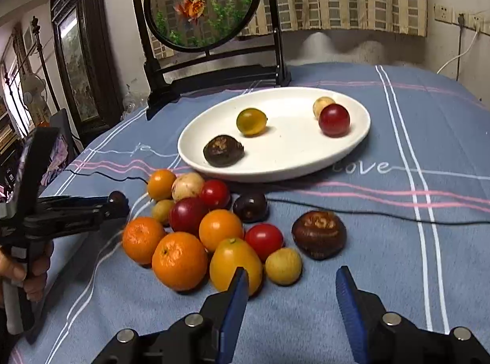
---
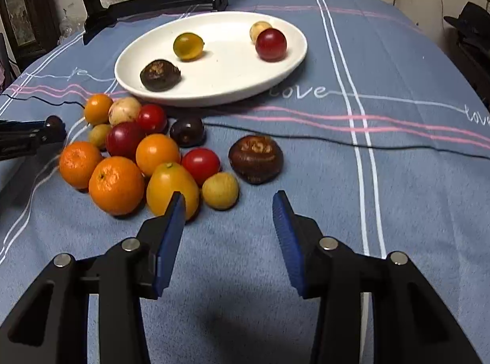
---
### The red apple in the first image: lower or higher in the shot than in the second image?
lower

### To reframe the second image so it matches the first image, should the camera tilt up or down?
up

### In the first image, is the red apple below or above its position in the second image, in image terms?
below

